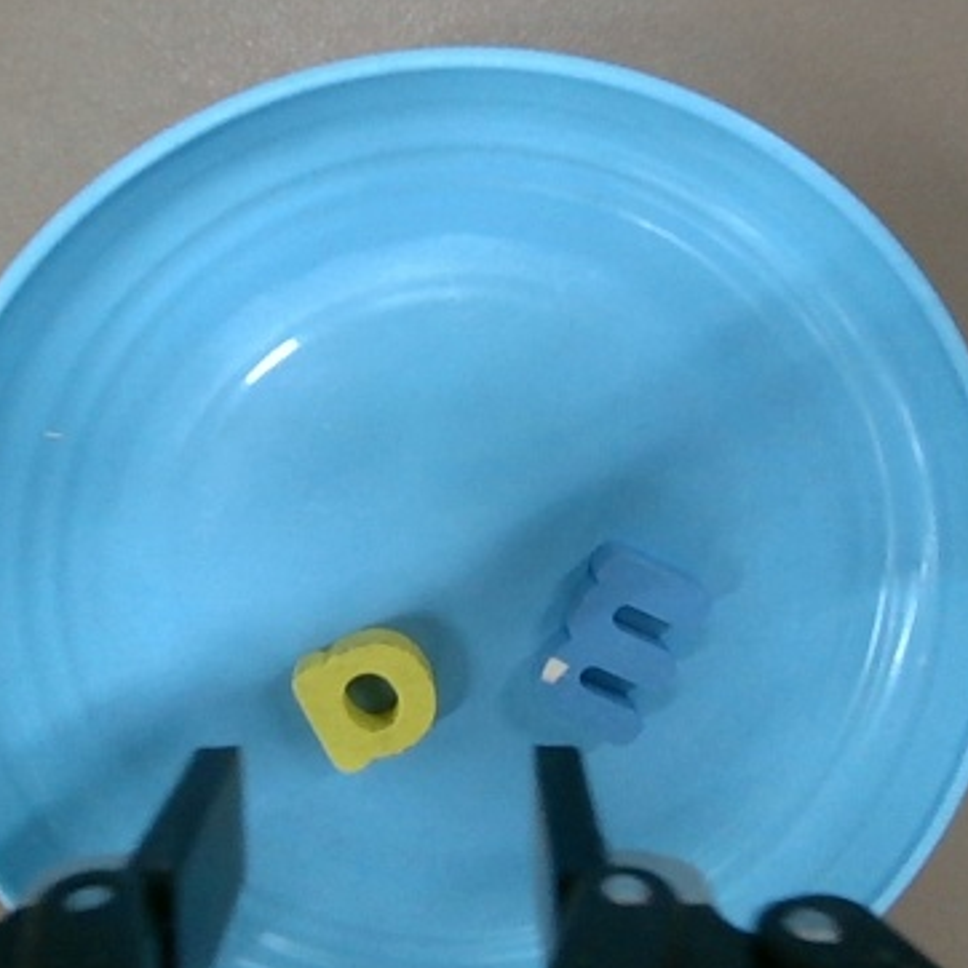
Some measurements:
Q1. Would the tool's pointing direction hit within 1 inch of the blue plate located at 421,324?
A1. No

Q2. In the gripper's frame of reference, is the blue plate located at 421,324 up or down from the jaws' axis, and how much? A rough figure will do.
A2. 8 centimetres up

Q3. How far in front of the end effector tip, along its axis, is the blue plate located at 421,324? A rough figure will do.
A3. 4 centimetres

